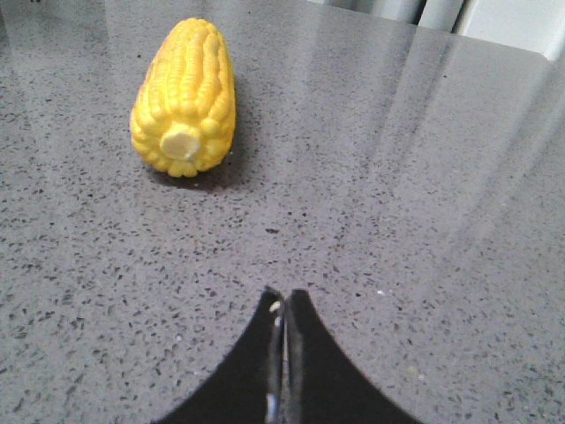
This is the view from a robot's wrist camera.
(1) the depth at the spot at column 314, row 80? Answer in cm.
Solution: The spot at column 314, row 80 sits about 36.8 cm away.
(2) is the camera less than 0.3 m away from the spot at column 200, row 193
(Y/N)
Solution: Y
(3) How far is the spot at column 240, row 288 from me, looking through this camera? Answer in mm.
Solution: I'd estimate 172 mm.
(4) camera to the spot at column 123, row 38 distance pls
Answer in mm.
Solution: 366 mm, roughly.
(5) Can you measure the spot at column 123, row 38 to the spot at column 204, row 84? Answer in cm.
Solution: It comes to 19.9 cm.
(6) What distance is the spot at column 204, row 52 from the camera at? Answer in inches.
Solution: 9.5 in from the camera.
